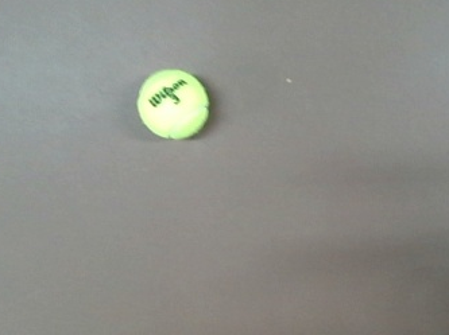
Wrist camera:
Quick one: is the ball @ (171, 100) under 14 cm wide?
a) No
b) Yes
b) Yes
